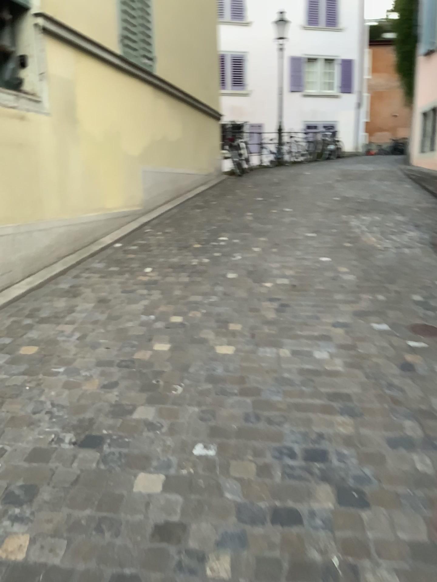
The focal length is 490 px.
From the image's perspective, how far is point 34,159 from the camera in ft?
12.9

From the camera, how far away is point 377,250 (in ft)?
14.9

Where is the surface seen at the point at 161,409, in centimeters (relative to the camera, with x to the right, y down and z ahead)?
(-25, 55, 216)

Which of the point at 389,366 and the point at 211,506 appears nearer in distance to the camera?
the point at 211,506

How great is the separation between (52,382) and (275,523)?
4.36ft

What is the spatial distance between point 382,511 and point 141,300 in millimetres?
2238

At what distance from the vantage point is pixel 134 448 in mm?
1907

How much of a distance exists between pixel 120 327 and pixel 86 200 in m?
2.25

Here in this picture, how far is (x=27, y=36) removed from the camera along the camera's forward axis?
393 cm

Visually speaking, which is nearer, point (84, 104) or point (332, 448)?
point (332, 448)

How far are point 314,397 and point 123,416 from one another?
0.87 m

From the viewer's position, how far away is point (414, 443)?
1925 mm

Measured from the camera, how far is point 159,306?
10.9 feet

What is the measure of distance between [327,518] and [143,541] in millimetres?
591

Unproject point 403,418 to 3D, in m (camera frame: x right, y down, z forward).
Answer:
(0.79, 0.57, 2.08)

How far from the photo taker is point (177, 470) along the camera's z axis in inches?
70.4

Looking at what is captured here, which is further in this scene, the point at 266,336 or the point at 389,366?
the point at 266,336

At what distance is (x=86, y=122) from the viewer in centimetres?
484

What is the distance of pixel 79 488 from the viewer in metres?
1.70

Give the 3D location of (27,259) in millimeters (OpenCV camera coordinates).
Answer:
(-1481, -198, 3789)

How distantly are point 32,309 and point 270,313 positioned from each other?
1616 mm

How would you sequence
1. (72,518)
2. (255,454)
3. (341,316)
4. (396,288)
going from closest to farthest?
1. (72,518)
2. (255,454)
3. (341,316)
4. (396,288)

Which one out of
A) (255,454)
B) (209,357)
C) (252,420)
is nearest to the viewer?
(255,454)
